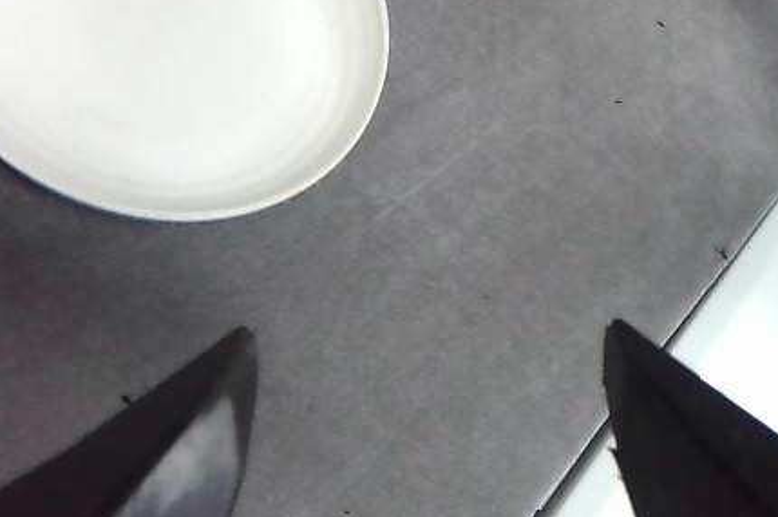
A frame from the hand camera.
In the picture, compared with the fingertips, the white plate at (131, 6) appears higher.
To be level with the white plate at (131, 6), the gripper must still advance 28.9 cm.
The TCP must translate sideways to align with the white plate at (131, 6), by 14.6 cm to the left.
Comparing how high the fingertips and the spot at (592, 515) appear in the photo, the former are higher.
